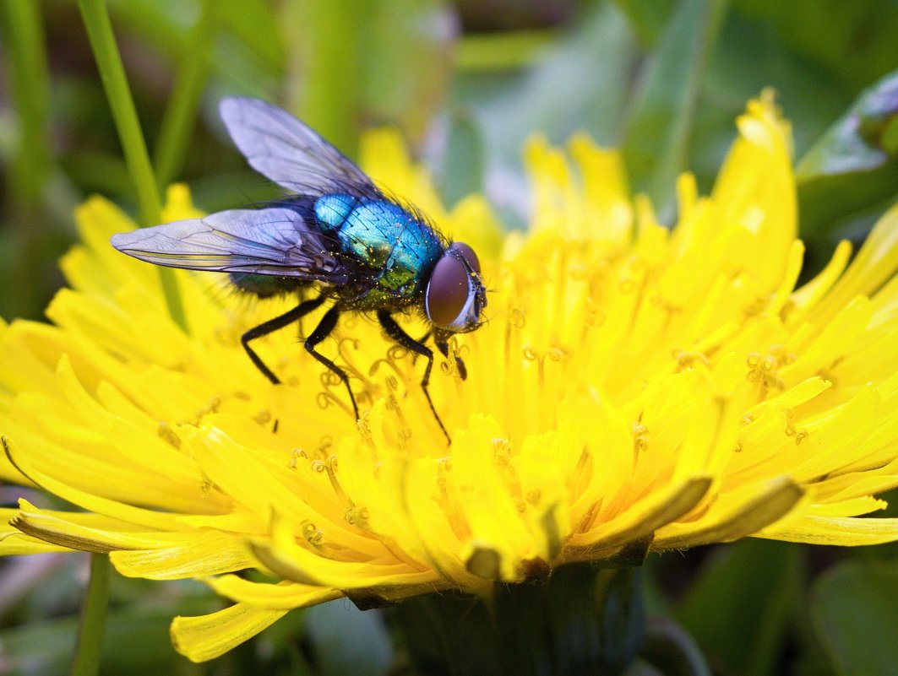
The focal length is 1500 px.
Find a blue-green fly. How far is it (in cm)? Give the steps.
Pixel: (324, 245)
Endpoints: (119, 234), (481, 320)
Span in pixels = √((481 − 119)² + (320 − 234)²) = 372 px
True span ≈ 1.0 cm
Depth = focal length × true span ÷ span in pixels = 1500 × 1.0 ÷ 372 = 4.0 cm
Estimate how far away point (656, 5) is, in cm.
5.6
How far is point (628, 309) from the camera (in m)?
0.04
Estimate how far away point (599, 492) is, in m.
0.04
